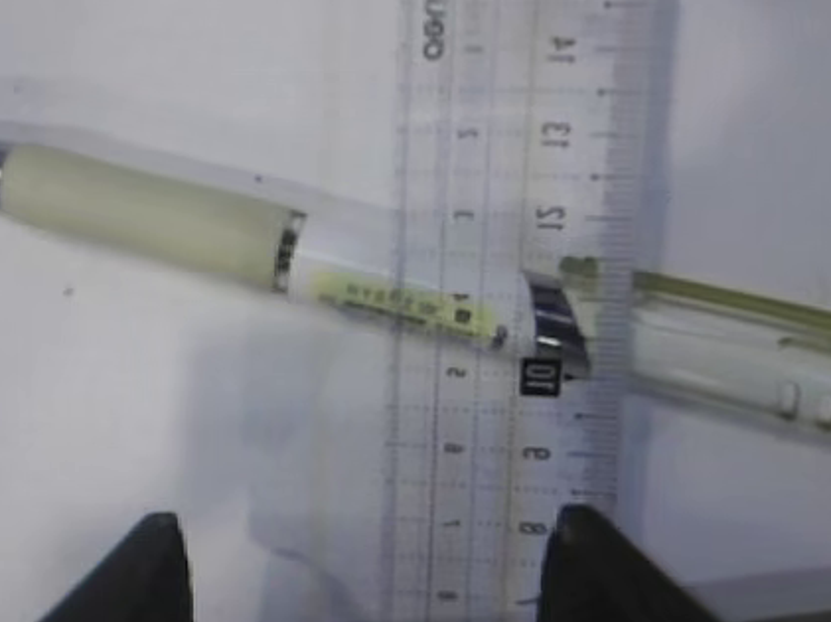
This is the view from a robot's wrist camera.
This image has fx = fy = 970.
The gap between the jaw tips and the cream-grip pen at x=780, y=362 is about 2.3 inches.
